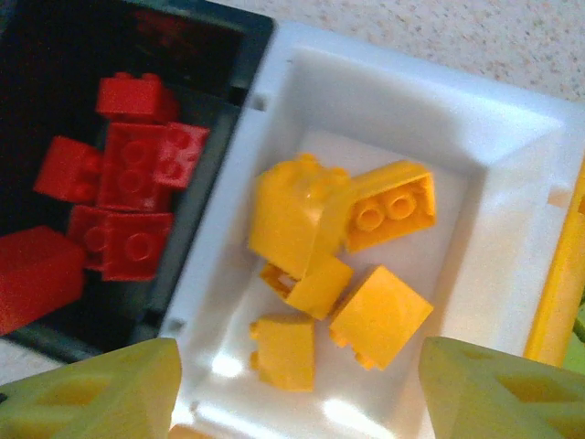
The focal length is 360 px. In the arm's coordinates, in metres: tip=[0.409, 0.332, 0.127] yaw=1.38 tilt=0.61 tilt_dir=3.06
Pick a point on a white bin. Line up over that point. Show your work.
White bin: at (358, 104)
Where the gripper would land: (311, 317)
Offset right in the picture ≈ 0.024 m
Offset up in the picture ≈ 0.097 m
Picture right, in the arm's axes = (cos(yaw), sin(yaw)) = (cos(1.38), sin(1.38)) = (0.190, 0.982)
Picture up, in the arm's axes = (-sin(yaw), cos(yaw)) = (-0.982, 0.190)
Move = offset right * picture right + offset up * picture up = 0.024 * (0.190, 0.982) + 0.097 * (-0.982, 0.190) = (-0.091, 0.042) m
Goal = tip + move = (0.409, 0.332) + (-0.091, 0.042) = (0.318, 0.374) m
Length of the move = sqrt((-0.091)^2 + 0.042^2) = 0.100 m
Lined up before the move (within 0.02 m)? 0.100 >= 0.02, so no
